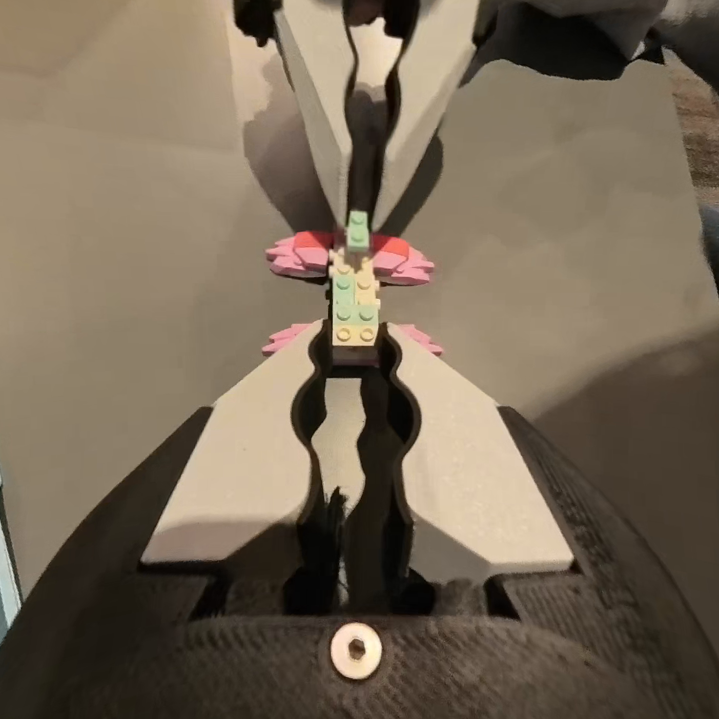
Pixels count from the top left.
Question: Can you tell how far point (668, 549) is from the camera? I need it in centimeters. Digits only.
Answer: 14.6

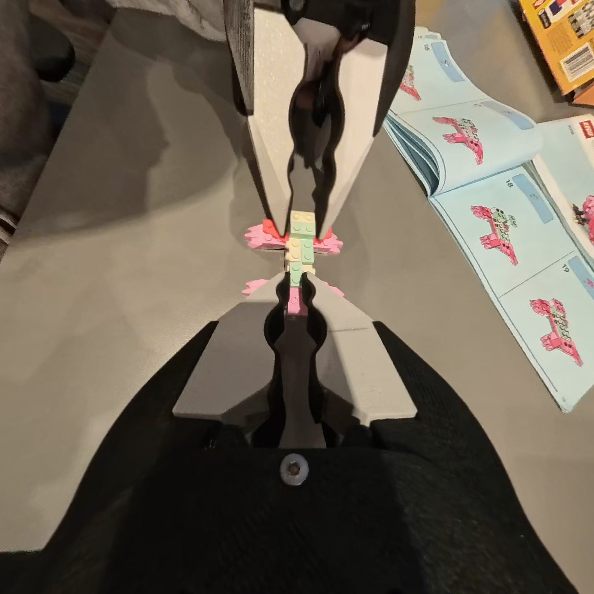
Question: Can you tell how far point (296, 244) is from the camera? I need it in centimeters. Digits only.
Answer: 15.7

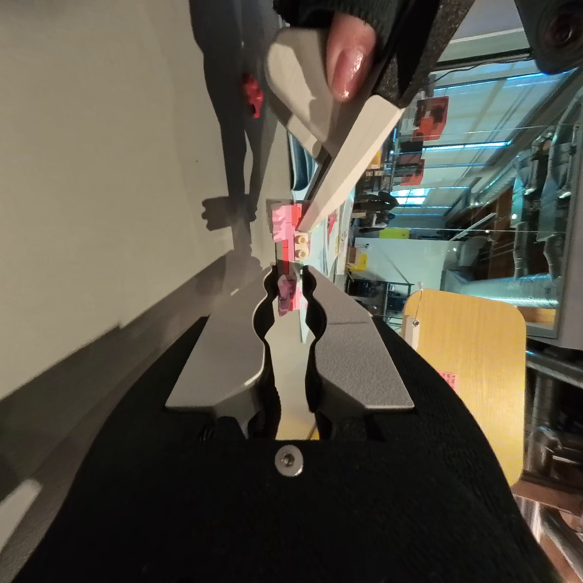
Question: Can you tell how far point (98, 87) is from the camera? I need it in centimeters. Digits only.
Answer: 7.5

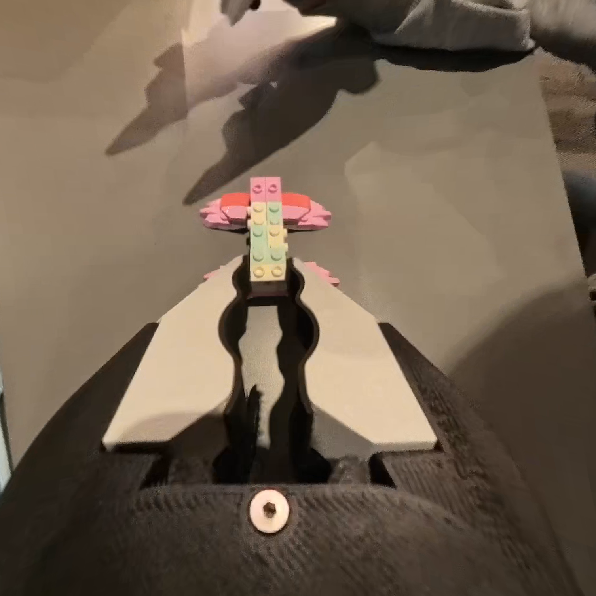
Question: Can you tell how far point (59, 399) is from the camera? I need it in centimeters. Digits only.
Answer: 13.6

